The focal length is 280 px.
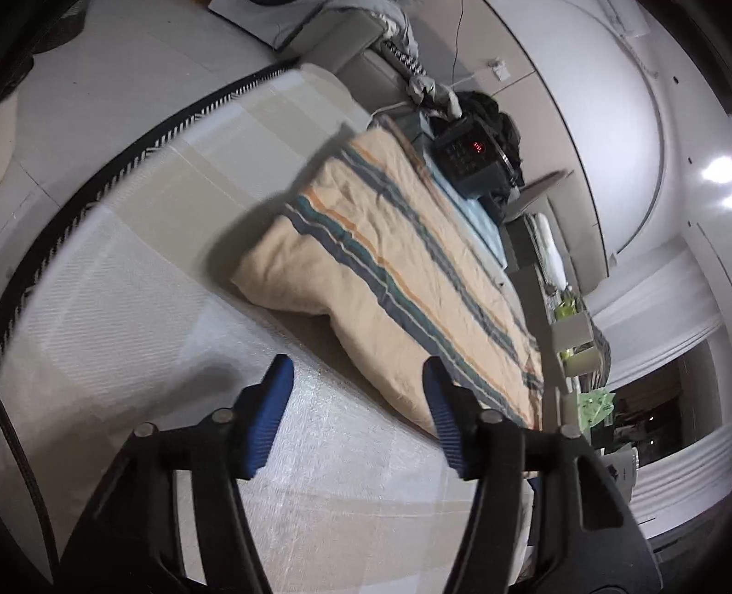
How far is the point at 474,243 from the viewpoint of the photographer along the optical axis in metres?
0.459

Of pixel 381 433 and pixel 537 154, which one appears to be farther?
pixel 537 154

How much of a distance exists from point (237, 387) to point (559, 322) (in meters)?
0.900

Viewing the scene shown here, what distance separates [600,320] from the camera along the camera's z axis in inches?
112.90

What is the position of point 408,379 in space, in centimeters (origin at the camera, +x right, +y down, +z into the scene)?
(3.0, 5.9, 19.3)

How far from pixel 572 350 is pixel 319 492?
0.958m

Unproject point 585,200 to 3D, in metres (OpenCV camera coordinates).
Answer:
(2.437, -1.040, 2.265)

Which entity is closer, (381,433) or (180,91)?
(381,433)

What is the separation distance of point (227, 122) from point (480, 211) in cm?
121.1

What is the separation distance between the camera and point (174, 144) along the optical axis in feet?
0.408

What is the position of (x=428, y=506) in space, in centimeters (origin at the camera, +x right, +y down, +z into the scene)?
(5.0, 16.6, 17.2)

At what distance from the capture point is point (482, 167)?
2.792ft

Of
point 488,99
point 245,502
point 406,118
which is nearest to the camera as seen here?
point 245,502

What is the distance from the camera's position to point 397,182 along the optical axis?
0.277 metres

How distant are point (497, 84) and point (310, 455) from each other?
2.615 meters

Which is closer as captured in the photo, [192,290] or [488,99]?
[192,290]

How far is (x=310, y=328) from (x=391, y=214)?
140 millimetres

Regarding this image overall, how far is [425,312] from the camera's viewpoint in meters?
0.236

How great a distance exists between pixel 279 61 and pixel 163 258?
180.2cm

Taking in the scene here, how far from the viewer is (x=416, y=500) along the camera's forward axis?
0.550ft

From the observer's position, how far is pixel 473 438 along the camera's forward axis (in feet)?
0.229

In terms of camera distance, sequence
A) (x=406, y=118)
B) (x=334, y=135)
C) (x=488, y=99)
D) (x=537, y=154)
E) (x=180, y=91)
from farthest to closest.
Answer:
1. (x=537, y=154)
2. (x=488, y=99)
3. (x=406, y=118)
4. (x=180, y=91)
5. (x=334, y=135)

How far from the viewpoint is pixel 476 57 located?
1447mm
